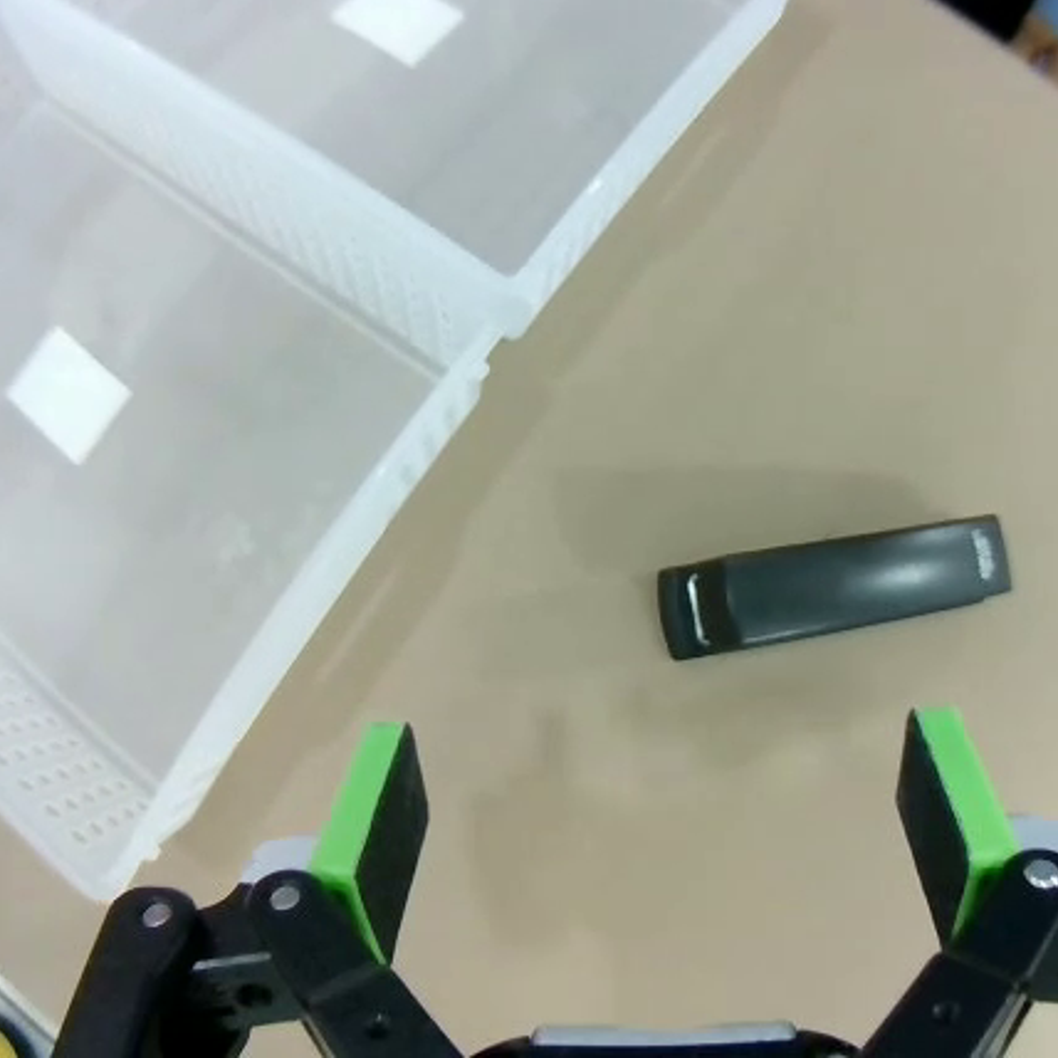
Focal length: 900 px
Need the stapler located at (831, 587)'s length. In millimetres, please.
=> 122 mm
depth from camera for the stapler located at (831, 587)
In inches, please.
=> 10.5 in
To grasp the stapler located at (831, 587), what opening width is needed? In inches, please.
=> 1.1 in
